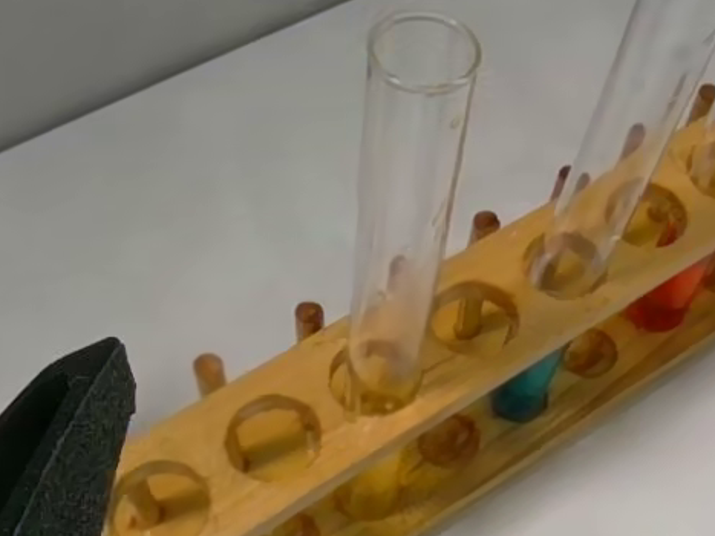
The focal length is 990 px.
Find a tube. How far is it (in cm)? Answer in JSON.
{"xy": [420, 81], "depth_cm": 15.7}
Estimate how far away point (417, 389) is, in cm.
24.1
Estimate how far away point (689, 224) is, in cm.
27.2
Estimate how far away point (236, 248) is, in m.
0.362
